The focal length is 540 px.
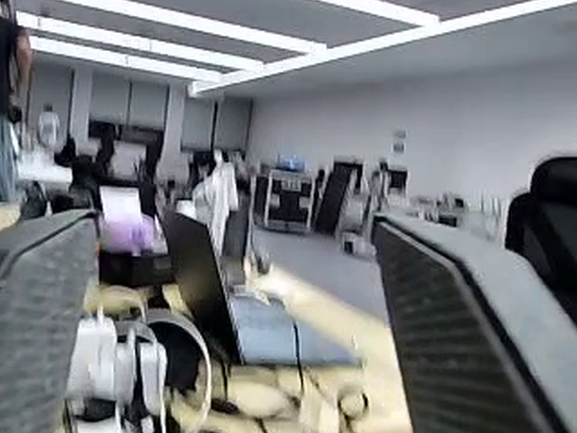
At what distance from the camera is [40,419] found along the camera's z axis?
3.05 inches

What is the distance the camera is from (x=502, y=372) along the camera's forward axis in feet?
0.214

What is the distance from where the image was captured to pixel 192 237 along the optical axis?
95.8 centimetres

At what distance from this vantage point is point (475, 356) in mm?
69

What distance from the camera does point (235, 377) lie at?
843 mm

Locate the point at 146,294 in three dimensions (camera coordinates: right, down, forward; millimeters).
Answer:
(-321, 176, 1204)

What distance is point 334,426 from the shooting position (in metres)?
0.738

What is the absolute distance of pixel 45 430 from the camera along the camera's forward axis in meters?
0.079

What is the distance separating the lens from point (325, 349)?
1.027 metres

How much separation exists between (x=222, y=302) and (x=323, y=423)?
0.836ft

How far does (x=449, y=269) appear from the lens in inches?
2.95

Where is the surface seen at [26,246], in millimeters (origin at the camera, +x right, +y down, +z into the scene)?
(-37, 4, 75)

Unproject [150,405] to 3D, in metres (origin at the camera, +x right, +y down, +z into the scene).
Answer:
(-0.156, 0.212, 0.602)
